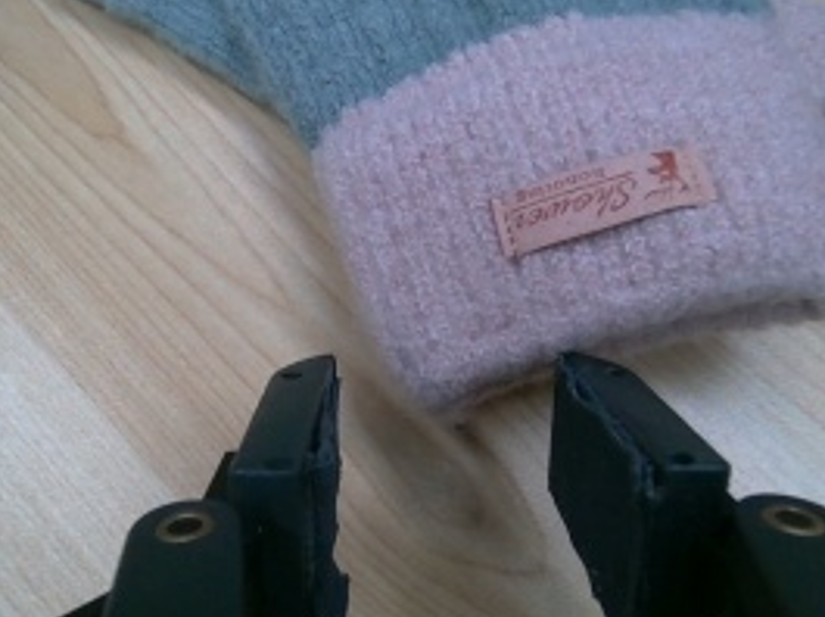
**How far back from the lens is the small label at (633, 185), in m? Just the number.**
0.099

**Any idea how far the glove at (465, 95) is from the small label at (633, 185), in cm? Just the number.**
3.1

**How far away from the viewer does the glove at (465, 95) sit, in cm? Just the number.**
10.9

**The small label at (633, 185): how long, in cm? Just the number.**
3.0

